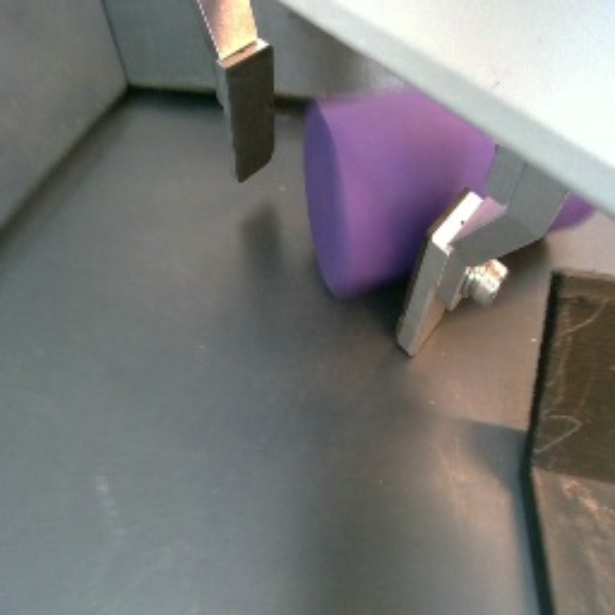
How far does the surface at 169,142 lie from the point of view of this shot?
~207 millimeters.
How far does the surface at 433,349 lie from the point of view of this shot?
~131 millimeters.
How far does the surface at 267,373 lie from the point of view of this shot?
~127 millimeters.
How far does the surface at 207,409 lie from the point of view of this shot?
~120 millimeters.
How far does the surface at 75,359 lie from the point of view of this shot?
~132 millimeters.
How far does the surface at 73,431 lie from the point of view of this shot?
~117 millimeters.
